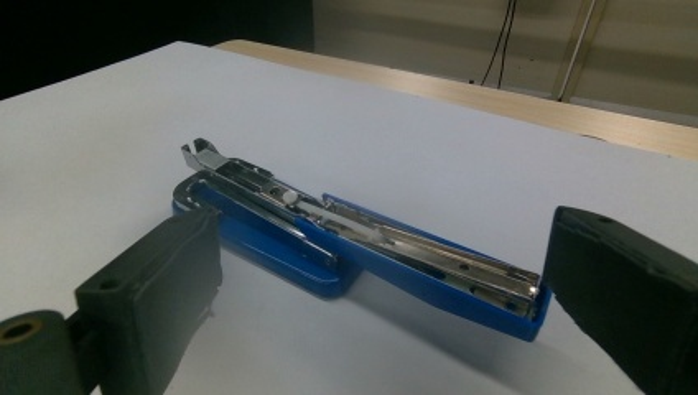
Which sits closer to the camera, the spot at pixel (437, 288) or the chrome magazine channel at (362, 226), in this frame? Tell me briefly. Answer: The spot at pixel (437, 288) is nearer.
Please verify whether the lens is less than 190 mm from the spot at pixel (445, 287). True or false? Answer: True
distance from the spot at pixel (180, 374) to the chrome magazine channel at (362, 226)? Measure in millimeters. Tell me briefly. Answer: About 102 mm, straight-line.
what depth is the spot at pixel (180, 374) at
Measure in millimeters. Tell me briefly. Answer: It's 153 mm away.
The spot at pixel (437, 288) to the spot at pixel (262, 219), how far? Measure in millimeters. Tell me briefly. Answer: I'd say 100 mm.
